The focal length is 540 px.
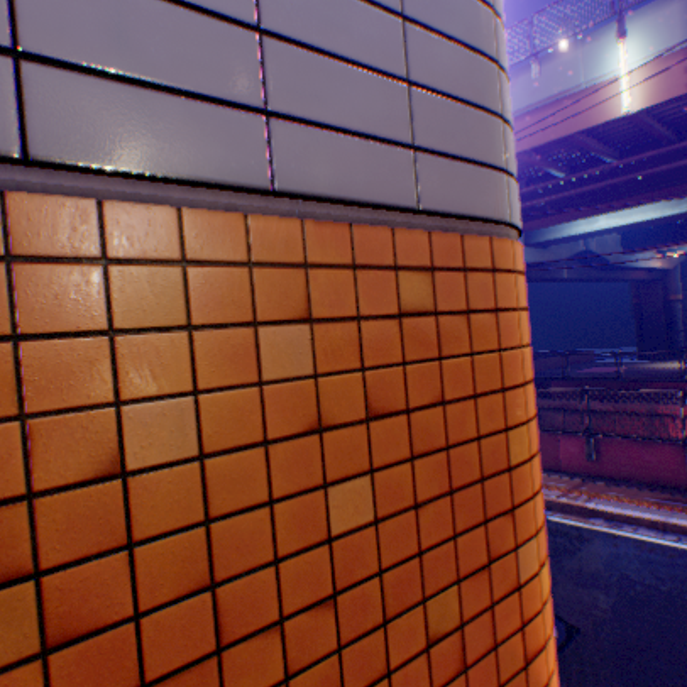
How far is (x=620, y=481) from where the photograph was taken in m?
12.8

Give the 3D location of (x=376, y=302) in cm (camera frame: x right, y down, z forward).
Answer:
(13, -16, 212)

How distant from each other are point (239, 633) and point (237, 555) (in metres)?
0.24

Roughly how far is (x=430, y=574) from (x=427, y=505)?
287 millimetres

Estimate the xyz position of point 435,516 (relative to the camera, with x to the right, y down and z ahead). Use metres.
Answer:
(0.39, 0.73, 2.28)

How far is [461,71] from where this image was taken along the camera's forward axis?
2.53 meters

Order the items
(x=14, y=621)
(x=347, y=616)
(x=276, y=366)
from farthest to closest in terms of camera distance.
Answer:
(x=347, y=616), (x=276, y=366), (x=14, y=621)

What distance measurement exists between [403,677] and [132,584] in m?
1.21

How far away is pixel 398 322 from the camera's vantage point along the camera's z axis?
219cm

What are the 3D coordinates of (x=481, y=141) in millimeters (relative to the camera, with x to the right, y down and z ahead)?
(674, -981, 2605)

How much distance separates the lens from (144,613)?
4.96 ft

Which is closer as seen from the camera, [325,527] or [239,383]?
[239,383]

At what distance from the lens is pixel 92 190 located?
150 cm

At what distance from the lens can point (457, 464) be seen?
7.82 ft

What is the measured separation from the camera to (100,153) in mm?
1494

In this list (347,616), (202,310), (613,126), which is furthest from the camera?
(613,126)

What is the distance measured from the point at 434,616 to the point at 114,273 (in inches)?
71.8

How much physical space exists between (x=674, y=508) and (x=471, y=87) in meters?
11.2

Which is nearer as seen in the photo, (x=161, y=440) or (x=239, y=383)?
(x=161, y=440)

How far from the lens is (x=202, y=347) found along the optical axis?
5.42 ft

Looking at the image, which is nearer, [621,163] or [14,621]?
[14,621]

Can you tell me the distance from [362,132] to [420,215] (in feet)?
1.43

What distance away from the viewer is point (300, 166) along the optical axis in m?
1.91
